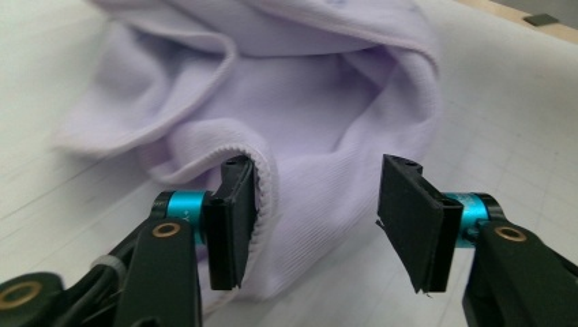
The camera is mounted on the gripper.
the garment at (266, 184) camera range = 0.093 m
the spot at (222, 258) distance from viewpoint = 0.071 m
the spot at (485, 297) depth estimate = 0.064 m
